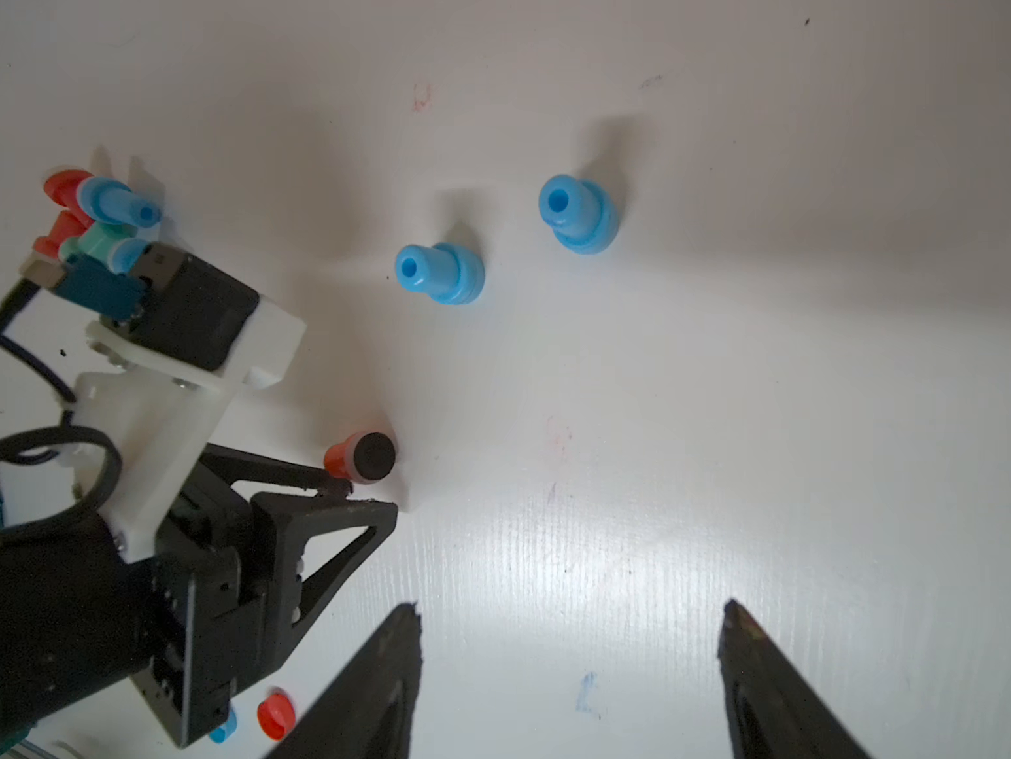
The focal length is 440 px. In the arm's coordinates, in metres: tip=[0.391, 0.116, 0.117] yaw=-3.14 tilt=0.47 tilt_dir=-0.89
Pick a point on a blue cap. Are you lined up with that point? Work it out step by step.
Blue cap: at (574, 203)
Where the gripper would land: (645, 482)
Error right in the image: about -0.022 m
Error up in the image: about 0.104 m
Image right, in the arm's axes = (cos(yaw), sin(yaw)) = (cos(-3.14), sin(-3.14)) = (-1.000, -0.002)
Image up, in the arm's axes = (-sin(yaw), cos(yaw)) = (0.002, -1.000)
Move = error right * image right + error up * image up = -0.022 * (-1.000, -0.002) + 0.104 * (0.002, -1.000) = (0.022, -0.104) m
Goal = tip + move = (0.391, 0.116) + (0.022, -0.104) = (0.413, 0.012) m
Length of the move = sqrt(0.022^2 + (-0.104)^2) = 0.106 m
Lined up (within 0.02 m)? 0.106 >= 0.02, so no
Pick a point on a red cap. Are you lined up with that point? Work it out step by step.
Red cap: at (278, 718)
Where the gripper would land: (645, 482)
Error right in the image: about -0.244 m
Error up in the image: about -0.182 m
Image right, in the arm's axes = (cos(yaw), sin(yaw)) = (cos(-3.14), sin(-3.14)) = (-1.000, -0.002)
Image up, in the arm's axes = (-sin(yaw), cos(yaw)) = (0.002, -1.000)
Move = error right * image right + error up * image up = -0.244 * (-1.000, -0.002) + (-0.182) * (0.002, -1.000) = (0.244, 0.182) m
Goal = tip + move = (0.391, 0.116) + (0.244, 0.182) = (0.635, 0.298) m
Length of the move = sqrt(0.244^2 + 0.182^2) = 0.304 m
Lined up (within 0.02 m)? 0.304 >= 0.02, so no
